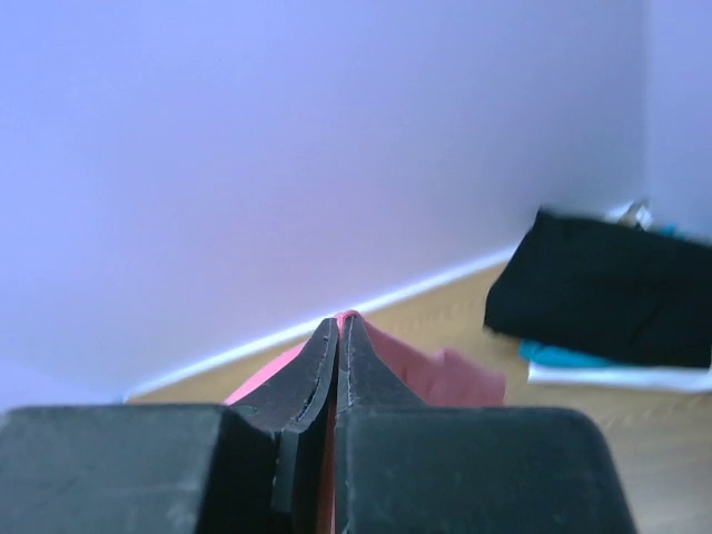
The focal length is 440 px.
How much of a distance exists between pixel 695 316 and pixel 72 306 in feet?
2.943

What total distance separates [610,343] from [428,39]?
0.400 metres

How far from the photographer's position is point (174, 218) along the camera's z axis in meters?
0.625

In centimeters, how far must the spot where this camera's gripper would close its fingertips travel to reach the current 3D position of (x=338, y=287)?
63.6

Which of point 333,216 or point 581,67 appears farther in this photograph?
point 333,216

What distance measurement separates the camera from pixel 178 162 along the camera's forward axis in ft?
1.824

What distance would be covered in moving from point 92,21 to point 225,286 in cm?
42.8

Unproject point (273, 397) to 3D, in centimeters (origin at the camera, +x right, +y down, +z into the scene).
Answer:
(-1.6, 2.3, 8.1)

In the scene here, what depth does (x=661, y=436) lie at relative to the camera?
0.512 m

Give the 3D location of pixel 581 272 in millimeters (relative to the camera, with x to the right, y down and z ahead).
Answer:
(281, 2, 551)

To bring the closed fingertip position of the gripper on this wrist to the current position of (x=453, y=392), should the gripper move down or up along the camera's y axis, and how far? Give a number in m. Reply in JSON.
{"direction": "down", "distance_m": 0.043}

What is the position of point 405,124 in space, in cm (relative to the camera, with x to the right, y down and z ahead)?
(5.9, -18.1, 54.5)

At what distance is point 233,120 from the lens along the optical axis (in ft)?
1.702

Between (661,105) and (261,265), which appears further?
(261,265)

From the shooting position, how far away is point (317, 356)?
10.5cm

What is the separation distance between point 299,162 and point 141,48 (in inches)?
8.41

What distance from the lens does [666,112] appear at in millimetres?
512

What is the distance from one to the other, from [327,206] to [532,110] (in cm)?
29.7

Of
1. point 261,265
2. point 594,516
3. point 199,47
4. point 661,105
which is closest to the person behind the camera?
point 594,516

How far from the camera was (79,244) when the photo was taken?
2.109 ft

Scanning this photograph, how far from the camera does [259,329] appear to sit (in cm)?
86.3

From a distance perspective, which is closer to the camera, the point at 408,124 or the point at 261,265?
the point at 408,124

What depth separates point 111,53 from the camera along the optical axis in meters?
0.447

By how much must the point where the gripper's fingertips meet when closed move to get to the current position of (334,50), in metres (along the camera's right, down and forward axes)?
(-0.020, -0.255, 0.320)

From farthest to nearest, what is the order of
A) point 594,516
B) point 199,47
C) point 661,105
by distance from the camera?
1. point 661,105
2. point 199,47
3. point 594,516

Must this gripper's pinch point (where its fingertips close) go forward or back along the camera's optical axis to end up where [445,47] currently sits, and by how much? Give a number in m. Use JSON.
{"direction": "forward", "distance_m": 0.327}

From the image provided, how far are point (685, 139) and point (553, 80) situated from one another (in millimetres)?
162
